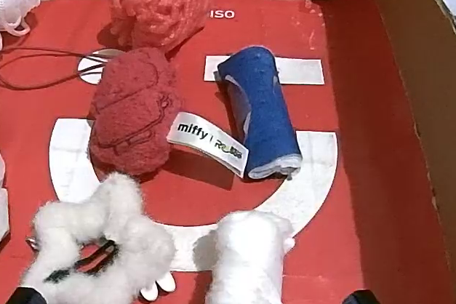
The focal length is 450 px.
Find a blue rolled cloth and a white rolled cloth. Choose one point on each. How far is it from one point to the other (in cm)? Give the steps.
Blue rolled cloth: pixel (260, 113), depth ≈ 19.8 cm
White rolled cloth: pixel (246, 284), depth ≈ 14.4 cm
Difference in the image plane ≈ 6.5 cm
Depth difference = 19.8 - 14.4 = 5.4 cm
Distance = sqrt(difference in the image plane^2 + depth difference^2) = sqrt(6.5^2 + 5.4^2) = 8.5 cm
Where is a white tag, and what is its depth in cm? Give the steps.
Pixel: (209, 142)
Edge pixels: (173, 124), (247, 159)
Size in the image = sqrt((247 - 173)^2 + (159 - 124)^2) = 82 px
Physical size ≈ 3.3 cm
Distance from the camera = focal length * physical size / size in the image = 450 * 3.3 / 82 = 18.1 cm
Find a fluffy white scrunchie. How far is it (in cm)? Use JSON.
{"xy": [100, 254], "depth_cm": 17.1}
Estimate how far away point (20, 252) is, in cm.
17.9
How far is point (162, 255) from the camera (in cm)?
15.5
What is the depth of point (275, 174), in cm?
19.8
